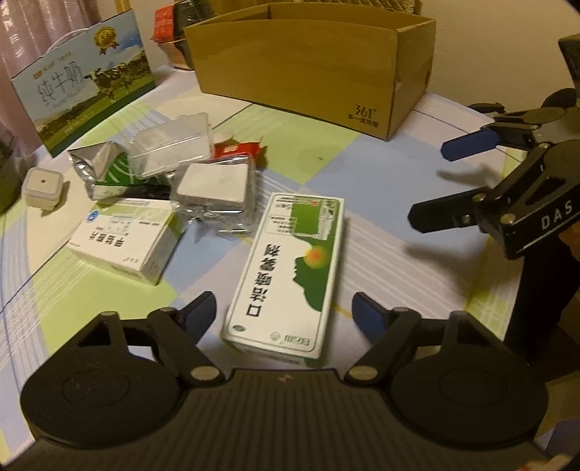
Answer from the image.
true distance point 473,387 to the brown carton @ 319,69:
0.305 m
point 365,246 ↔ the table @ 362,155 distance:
0.115 m
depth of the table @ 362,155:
0.268 m
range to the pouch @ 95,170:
0.253 m
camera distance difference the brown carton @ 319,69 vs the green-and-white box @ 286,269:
0.100 m
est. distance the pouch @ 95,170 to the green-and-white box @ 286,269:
0.258 m
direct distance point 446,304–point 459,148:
0.135 m
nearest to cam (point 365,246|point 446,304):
point 446,304
